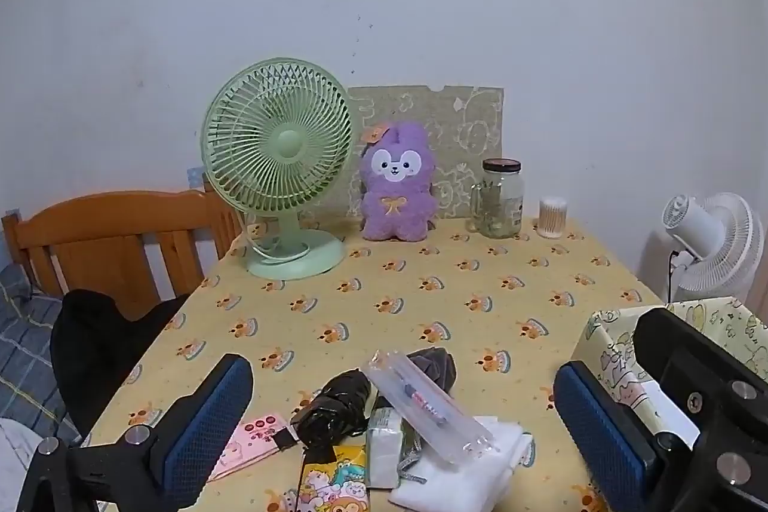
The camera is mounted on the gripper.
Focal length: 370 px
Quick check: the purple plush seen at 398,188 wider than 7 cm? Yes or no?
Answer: Yes
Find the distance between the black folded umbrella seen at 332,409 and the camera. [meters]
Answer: Roughly 0.249 m.
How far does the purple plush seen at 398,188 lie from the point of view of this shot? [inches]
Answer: 25.4 in from the camera.
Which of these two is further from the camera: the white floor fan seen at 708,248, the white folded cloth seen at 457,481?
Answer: The white floor fan is the farther one.
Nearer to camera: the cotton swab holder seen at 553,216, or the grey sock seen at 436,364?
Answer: Should be the grey sock.
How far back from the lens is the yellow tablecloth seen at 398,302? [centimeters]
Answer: Somewhere near 48.3 cm.
